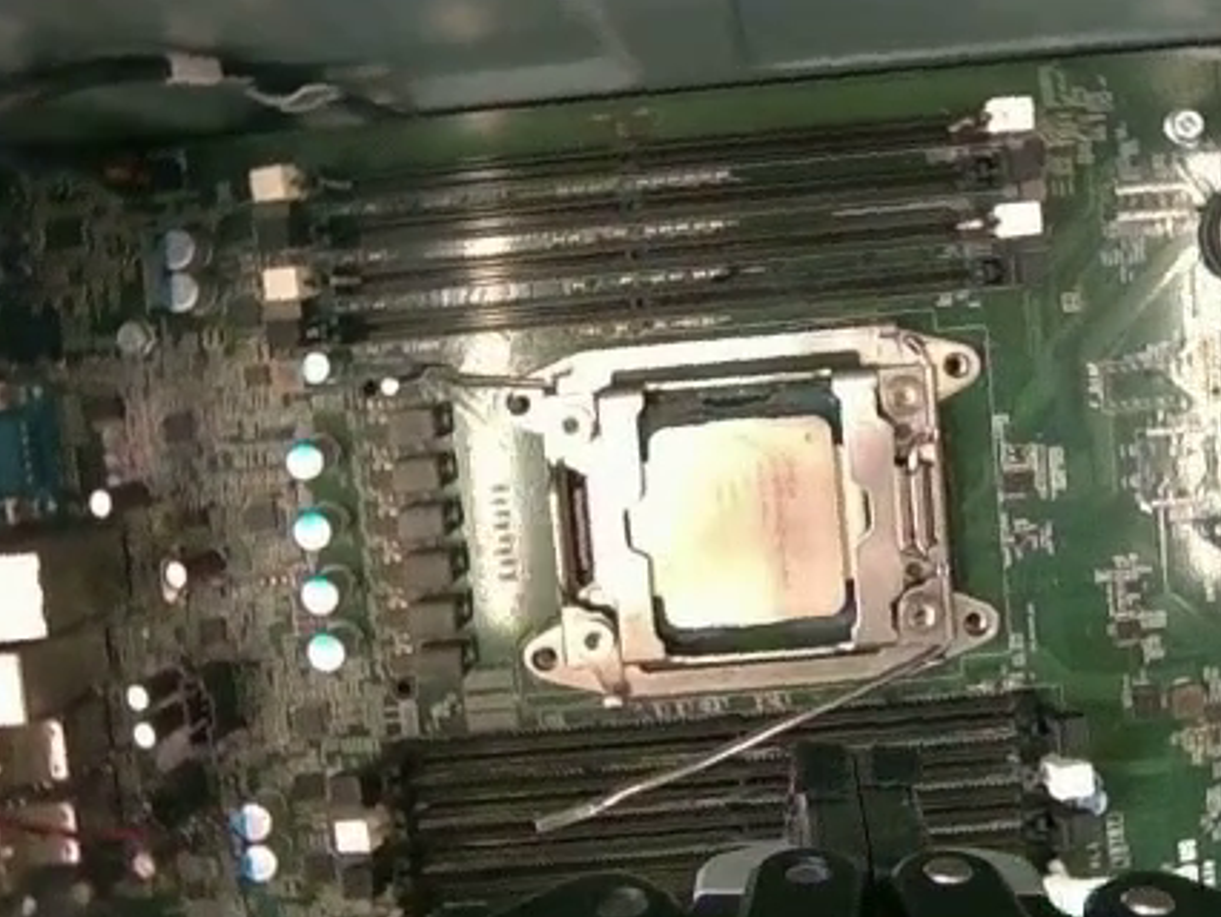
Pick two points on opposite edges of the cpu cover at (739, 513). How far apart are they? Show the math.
Real size ≈ 8.2 cm
Endpoints: (556, 526), (945, 499)
Apparent size = sqrt((945 - 556)^2 + (526 - 499)^2) = 390 px
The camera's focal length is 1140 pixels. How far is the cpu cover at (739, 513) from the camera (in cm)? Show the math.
Depth = focal length * real size / apparent size = 1140 * 8.2 / 390 = 24.0 cm
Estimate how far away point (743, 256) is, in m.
0.24
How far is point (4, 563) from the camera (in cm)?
21.8
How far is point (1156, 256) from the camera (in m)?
0.24
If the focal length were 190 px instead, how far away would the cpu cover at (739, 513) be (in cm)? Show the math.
Depth = focal length * real size / apparent size = 190 * 8.2 / 390 = 4.0 cm
